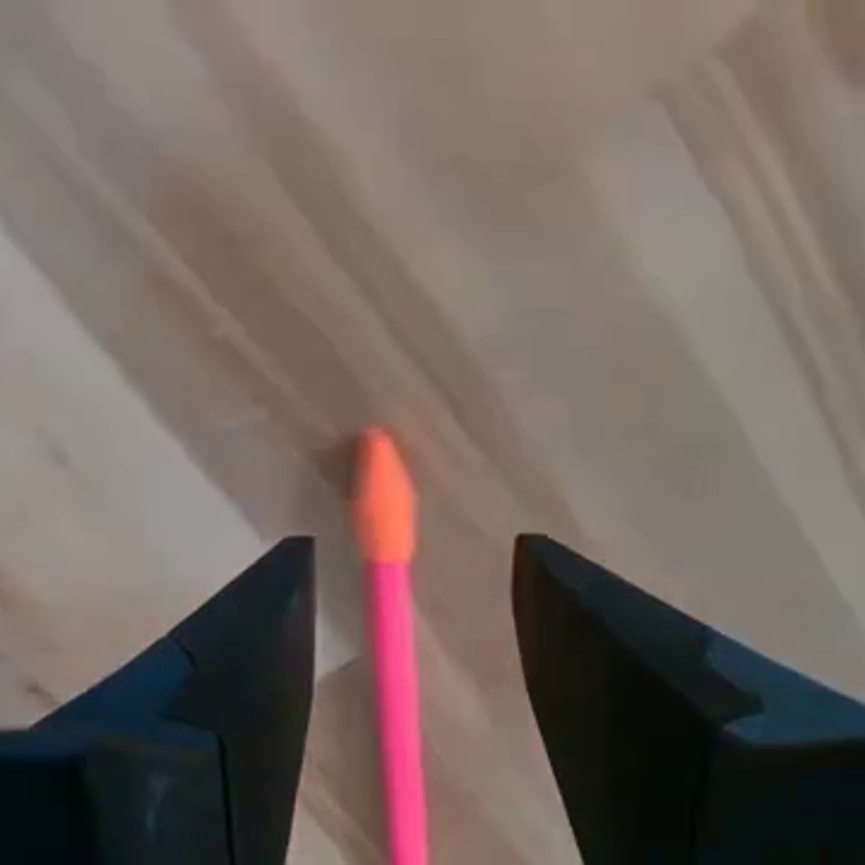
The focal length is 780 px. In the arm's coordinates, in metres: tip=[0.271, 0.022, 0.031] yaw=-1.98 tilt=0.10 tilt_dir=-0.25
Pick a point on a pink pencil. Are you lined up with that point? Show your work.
Pink pencil: at (388, 496)
Spot straight below the gripper: (413, 479)
Gap right in the image ≈ -0.005 m
Gap up in the image ≈ -0.003 m
Image right, in the arm's axes = (cos(yaw), sin(yaw)) = (cos(-1.98), sin(-1.98)) = (-0.398, -0.917)
Image up, in the arm's axes = (-sin(yaw), cos(yaw)) = (0.917, -0.398)
Move = gap right × image right + gap up × image up = -0.005 × (-0.398, -0.917) + (-0.003) × (0.917, -0.398) = (-0.001, 0.006) m
Goal = tip + move = (0.271, 0.022) + (-0.001, 0.006) = (0.270, 0.028) m
Distance to move = √((-0.001)² + 0.006²) = 0.006 m
Lined up (within 0.02 m)? 0.006 < 0.02, so yes
